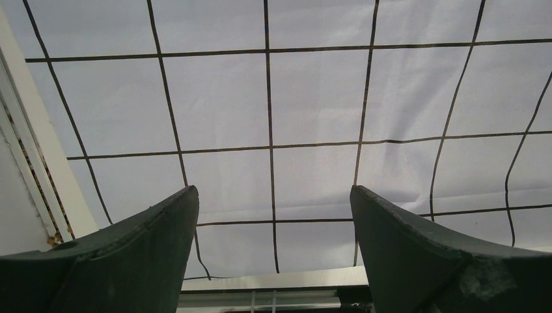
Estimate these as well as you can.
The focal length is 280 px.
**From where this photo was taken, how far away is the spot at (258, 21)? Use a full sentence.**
Seen from the camera, the spot at (258, 21) lies at a depth of 20.9 centimeters.

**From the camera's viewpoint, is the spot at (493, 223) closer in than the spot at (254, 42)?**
No.

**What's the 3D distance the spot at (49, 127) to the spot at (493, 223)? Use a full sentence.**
In the real scene, the spot at (49, 127) and the spot at (493, 223) are separated by 44.9 centimeters, point to point.

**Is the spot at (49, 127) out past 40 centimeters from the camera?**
No.

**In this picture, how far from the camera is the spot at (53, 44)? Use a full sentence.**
The estimated depth of the spot at (53, 44) from the camera is 20.7 centimeters.

